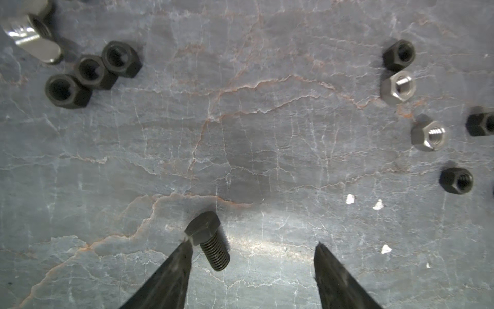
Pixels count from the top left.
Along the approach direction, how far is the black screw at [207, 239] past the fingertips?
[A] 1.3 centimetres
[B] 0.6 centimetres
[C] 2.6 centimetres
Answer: [C]
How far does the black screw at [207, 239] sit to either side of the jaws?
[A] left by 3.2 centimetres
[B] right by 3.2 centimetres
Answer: [A]
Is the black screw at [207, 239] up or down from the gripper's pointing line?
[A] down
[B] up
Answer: [A]
